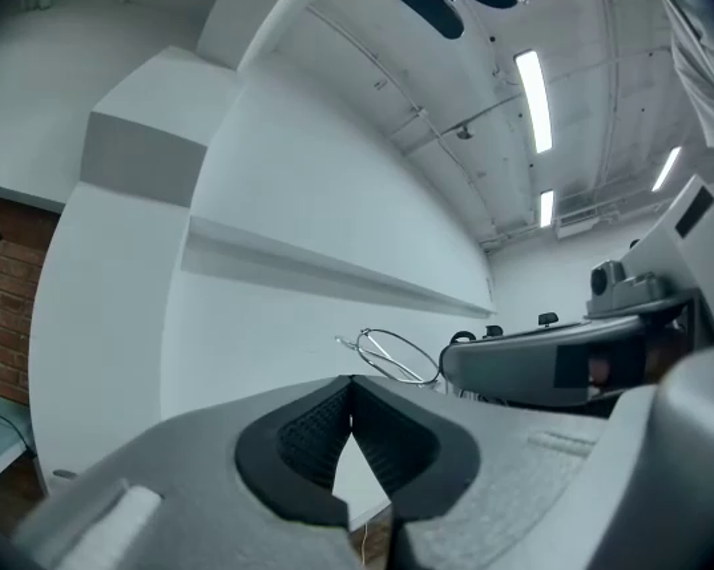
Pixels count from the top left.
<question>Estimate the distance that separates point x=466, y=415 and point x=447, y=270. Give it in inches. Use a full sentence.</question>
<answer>The distance separating point x=466, y=415 and point x=447, y=270 is roughly 85.2 in.</answer>
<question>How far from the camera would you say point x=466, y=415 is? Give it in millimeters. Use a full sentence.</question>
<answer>Seen from the camera, point x=466, y=415 lies at a depth of 64 mm.</answer>
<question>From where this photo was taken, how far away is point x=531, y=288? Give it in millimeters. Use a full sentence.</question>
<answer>Point x=531, y=288 is at a depth of 3566 mm.</answer>
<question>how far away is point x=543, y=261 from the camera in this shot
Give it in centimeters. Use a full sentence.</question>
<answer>Along the camera's viewing axis, point x=543, y=261 is 346.9 cm out.</answer>
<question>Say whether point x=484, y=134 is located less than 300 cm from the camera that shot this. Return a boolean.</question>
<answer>True</answer>
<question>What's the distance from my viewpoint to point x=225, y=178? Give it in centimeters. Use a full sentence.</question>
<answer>Point x=225, y=178 is at a depth of 62.0 cm.</answer>
